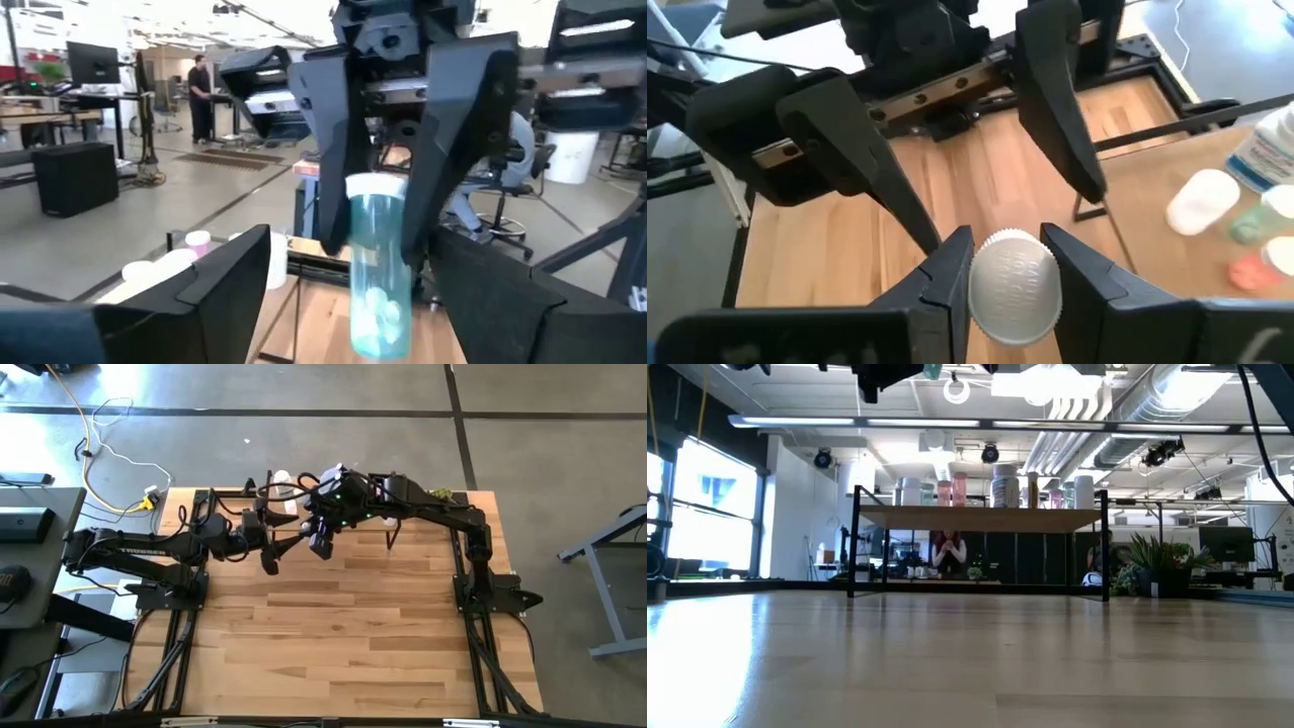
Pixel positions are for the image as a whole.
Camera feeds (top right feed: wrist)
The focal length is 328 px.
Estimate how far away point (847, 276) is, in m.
0.475
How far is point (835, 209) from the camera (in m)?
0.535
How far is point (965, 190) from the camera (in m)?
0.514
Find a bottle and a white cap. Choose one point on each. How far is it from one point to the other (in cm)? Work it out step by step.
Bottle: pixel (1015, 285), depth ≈ 8.2 cm
White cap: pixel (1202, 200), depth ≈ 24.1 cm
Offset in the image plane ≈ 15.8 cm
Depth offset = 24.1 - 8.2 = 15.9 cm
Distance = √(offset in the image plane² + depth offset²) = √(15.8² + 15.9²) = 22.4 cm
